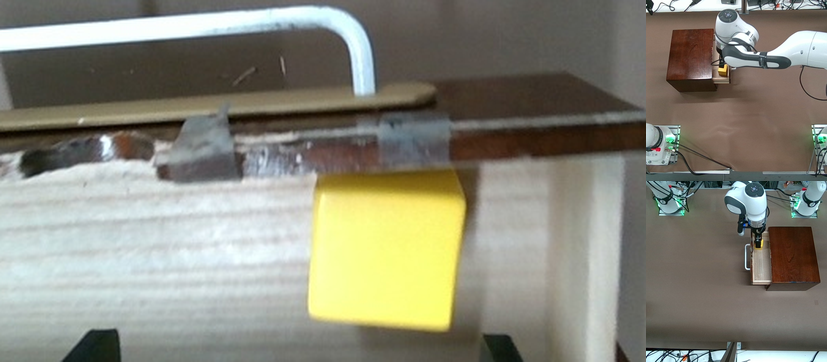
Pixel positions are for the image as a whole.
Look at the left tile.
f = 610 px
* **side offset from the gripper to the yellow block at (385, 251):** Right by 2.4cm
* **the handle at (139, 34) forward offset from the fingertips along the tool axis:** 5.1cm
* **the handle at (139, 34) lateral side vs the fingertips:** Left
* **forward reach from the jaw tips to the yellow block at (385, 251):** 3.7cm
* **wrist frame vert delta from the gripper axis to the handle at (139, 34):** Up by 8.6cm
